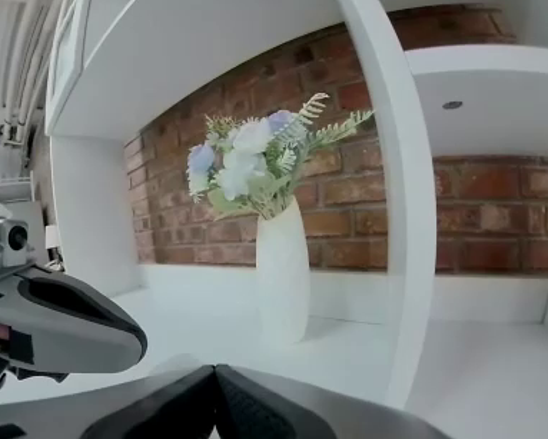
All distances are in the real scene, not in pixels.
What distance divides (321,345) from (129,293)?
579mm

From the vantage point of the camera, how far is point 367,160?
40.4 cm

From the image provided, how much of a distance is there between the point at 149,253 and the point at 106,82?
0.58 metres

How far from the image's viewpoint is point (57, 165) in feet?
1.36

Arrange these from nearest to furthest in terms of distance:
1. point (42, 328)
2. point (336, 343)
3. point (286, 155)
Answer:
point (42, 328), point (286, 155), point (336, 343)

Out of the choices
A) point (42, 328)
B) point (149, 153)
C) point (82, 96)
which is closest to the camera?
point (42, 328)

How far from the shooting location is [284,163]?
0.718 ft

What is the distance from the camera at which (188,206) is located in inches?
23.61

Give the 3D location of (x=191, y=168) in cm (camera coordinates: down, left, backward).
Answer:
(-6.9, 10.2, -26.3)

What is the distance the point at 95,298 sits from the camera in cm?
11.1

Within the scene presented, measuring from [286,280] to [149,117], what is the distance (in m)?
0.58

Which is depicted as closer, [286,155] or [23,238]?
[23,238]

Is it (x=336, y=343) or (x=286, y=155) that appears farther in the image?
(x=336, y=343)

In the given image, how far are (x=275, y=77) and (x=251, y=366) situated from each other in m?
0.55

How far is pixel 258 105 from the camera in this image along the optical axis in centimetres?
48.7

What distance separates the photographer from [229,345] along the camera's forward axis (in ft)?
0.92

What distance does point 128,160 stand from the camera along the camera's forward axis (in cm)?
73.3

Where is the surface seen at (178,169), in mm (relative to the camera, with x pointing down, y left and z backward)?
(-159, 278, -607)

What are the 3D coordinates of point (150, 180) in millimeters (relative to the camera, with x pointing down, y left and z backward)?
(-149, 414, -671)

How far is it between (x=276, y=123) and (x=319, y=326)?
0.30 metres

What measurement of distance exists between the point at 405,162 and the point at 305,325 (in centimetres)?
25.0

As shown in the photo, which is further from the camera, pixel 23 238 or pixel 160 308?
pixel 160 308

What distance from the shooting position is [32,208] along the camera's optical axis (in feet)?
4.81
